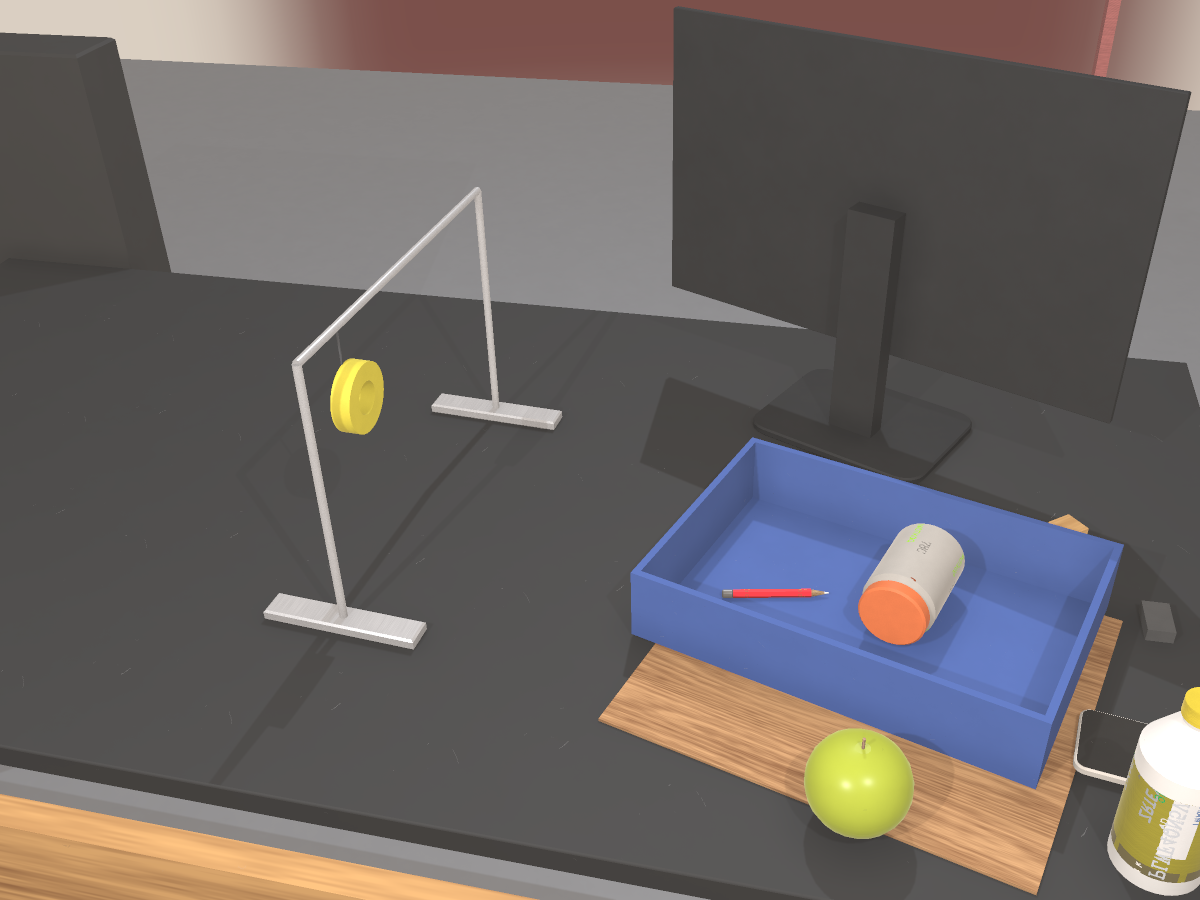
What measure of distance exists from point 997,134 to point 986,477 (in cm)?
38.4

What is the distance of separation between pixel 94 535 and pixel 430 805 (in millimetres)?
554

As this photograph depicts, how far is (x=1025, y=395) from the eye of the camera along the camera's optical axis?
1.30m

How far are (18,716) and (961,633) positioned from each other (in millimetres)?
866

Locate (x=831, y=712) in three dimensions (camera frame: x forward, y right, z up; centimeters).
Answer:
(107.9, 20.3, -23.0)

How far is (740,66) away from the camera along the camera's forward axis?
1.34 metres

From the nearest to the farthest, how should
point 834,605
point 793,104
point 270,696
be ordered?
1. point 270,696
2. point 834,605
3. point 793,104

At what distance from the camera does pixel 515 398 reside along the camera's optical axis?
1543mm

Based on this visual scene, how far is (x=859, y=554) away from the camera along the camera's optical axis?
125.6 centimetres

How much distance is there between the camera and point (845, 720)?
107.1 cm

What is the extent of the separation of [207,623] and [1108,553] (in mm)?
864

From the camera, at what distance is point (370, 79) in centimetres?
569.2

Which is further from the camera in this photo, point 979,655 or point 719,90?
point 719,90

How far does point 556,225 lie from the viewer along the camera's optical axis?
4.23 meters

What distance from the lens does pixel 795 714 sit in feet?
3.54

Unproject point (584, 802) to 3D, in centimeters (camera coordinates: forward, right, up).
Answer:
(100.7, -1.3, -28.9)

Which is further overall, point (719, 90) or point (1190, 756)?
point (719, 90)

